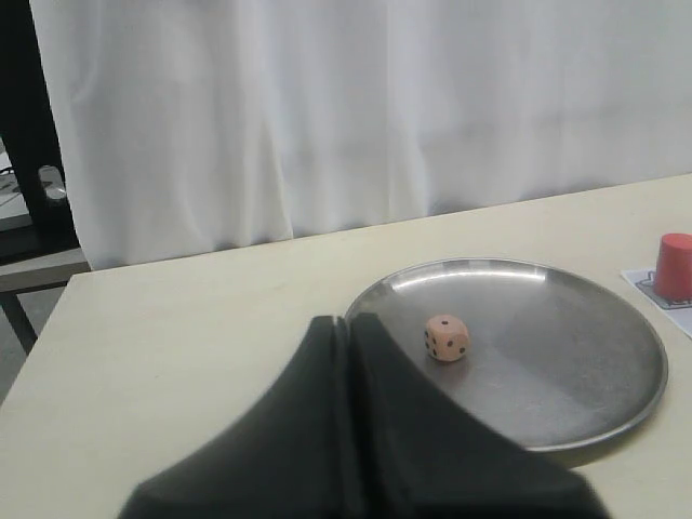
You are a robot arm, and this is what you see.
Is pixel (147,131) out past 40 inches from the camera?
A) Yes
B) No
B)
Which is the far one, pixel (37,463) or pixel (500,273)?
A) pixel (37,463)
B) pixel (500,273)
B)
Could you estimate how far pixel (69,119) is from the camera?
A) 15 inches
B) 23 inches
B)
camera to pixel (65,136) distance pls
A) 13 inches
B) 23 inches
B)
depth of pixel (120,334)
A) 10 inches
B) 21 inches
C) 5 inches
B)
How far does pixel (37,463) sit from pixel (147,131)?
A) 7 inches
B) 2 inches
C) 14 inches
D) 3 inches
C)
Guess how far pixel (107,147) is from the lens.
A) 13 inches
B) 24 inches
B)
